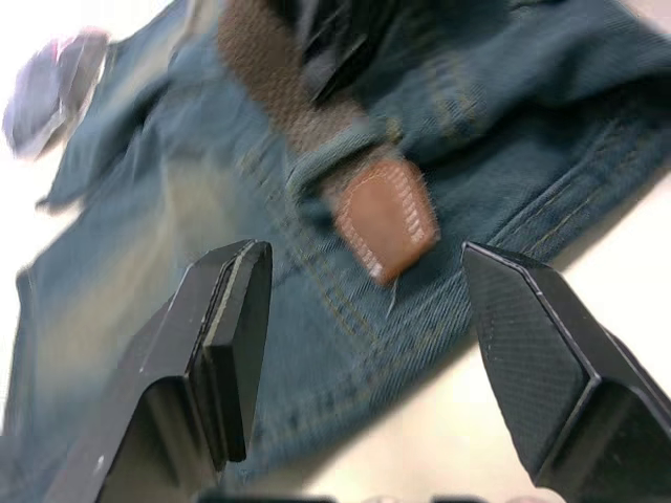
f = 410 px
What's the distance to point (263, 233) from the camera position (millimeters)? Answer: around 193 millimeters
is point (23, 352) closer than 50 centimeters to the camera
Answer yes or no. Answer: yes
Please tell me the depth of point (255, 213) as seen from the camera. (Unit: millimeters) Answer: around 204 millimeters
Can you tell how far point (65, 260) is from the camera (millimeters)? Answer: around 311 millimeters
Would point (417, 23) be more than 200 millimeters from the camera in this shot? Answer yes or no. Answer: no
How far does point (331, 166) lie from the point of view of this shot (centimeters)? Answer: around 16.1 centimeters
